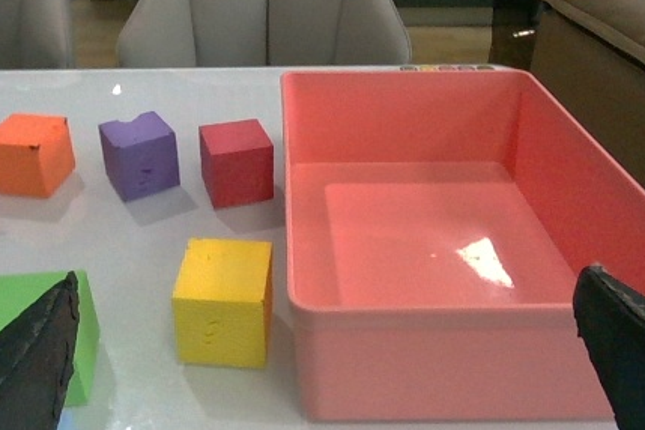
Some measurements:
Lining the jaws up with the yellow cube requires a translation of 28 mm to the left and 199 mm down.
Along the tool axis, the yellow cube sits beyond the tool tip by 203 mm.
